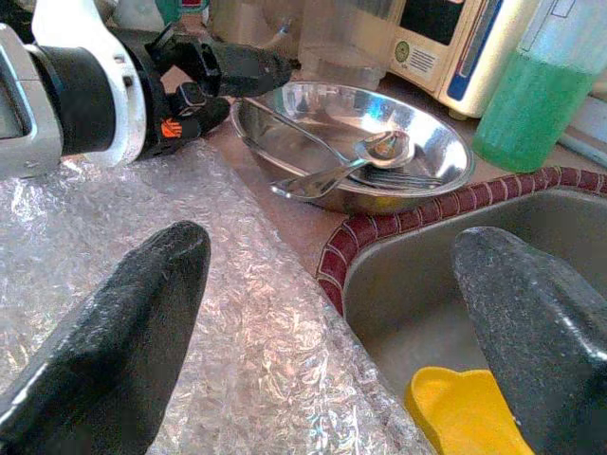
Of the fork at (x=402, y=179) and the point at (x=485, y=56), which sits deeper in the scene?
(1) the fork at (x=402, y=179)
(2) the point at (x=485, y=56)
(2)
Which one is farther, camera-wise: the point at (x=191, y=27) or the point at (x=566, y=172)?
(1) the point at (x=566, y=172)
(2) the point at (x=191, y=27)
(2)
The point at (x=148, y=214) farther than the point at (x=155, y=322) by?
(1) 9 inches
(2) 4 inches
(2)
Depth estimate for the point at (x=101, y=209), please.
(1) 3 inches
(2) 14 inches
(3) 7 inches
(4) 30 inches
(3)
How far apart, point to point, are the fork at (x=402, y=179) and the point at (x=191, y=27)?
(1) 26 inches
(2) 52 inches
(3) 14 inches
(3)
The point at (x=75, y=216) is less than 4.1 inches from camera, true?
(1) No
(2) Yes
(1)
